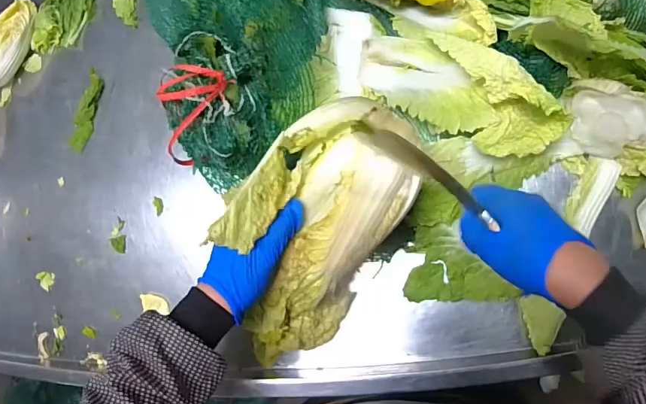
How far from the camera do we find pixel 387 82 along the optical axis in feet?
1.582

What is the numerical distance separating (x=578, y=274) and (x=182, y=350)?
30.9 centimetres

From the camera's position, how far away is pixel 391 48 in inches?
18.39

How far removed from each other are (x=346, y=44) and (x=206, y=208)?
0.818 ft

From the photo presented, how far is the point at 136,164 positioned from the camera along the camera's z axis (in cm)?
55.3

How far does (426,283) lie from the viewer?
48.1 centimetres

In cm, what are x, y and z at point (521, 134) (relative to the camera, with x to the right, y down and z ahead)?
(19.5, -6.8, 42.3)

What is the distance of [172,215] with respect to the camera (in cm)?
53.7

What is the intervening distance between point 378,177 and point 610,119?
0.258 metres

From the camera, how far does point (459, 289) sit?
465mm

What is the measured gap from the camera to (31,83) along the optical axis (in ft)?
2.030

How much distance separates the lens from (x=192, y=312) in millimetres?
388

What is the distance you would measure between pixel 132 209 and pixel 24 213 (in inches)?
8.38

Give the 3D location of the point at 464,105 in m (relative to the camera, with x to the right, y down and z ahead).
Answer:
(0.141, -0.098, 0.442)

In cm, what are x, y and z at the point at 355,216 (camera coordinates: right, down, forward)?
(2.7, 1.2, 38.3)

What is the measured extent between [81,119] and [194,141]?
213mm

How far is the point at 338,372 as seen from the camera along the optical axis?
0.491 metres
